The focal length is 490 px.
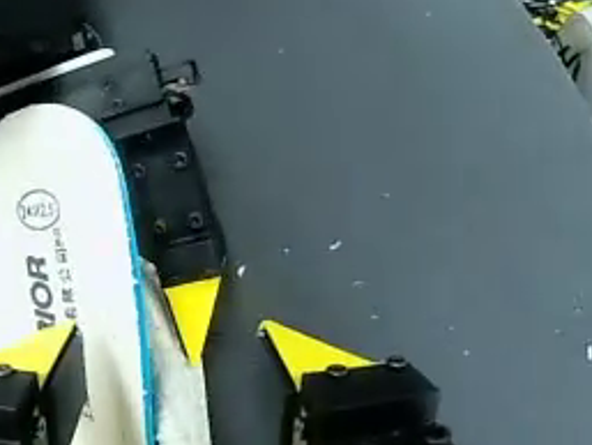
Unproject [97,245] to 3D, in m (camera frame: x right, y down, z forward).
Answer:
(-0.054, 0.007, 0.127)

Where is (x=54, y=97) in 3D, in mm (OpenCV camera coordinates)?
(-71, -37, 129)

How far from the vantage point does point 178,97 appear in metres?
0.14

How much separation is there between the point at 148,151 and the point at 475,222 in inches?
5.53

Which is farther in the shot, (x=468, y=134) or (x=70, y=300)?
(x=468, y=134)

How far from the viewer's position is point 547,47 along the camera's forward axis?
0.23 m

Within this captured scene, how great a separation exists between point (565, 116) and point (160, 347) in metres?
0.21

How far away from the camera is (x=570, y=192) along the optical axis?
0.690ft

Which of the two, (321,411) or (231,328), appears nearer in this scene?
(321,411)

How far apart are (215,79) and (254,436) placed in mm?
155

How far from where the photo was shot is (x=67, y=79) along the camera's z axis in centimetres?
12.7

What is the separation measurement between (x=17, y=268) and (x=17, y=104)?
0.170ft

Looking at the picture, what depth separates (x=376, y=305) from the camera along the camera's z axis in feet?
0.64

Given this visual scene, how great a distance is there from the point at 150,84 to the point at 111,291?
60 millimetres

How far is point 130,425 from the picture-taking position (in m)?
0.13

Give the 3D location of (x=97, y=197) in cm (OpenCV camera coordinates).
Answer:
(-5.4, -0.6, 12.7)

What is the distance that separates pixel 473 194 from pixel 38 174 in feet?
0.57

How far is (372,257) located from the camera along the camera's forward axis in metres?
0.20

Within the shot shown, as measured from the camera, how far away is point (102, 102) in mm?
129

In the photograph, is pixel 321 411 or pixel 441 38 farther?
pixel 441 38

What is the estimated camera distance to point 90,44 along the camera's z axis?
139 millimetres

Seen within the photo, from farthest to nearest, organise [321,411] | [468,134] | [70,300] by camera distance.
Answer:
[468,134] → [70,300] → [321,411]

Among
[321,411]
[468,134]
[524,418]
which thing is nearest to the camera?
[321,411]
